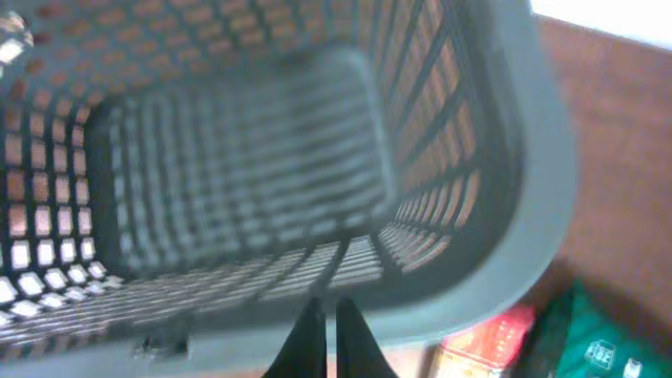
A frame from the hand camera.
### For this image, determine the depth of the spot at pixel <123, 26>. Answer in a sentence.
The distance from the camera to the spot at pixel <123, 26> is 32.9 cm.

### From the camera, how far is the bare floor at <628, 158>? Answer in a sentence.
The range from the camera to the bare floor at <628, 158> is 38.2 cm.

### Estimate how far from the lens the spot at pixel <583, 204> is. Answer in a sentence.
The camera's distance to the spot at pixel <583, 204> comes out to 38.0 cm.

### How far back from the lens is the spot at pixel <60, 208>? Answer in a sentence.
In camera coordinates, the spot at pixel <60, 208> has a depth of 36.4 cm.

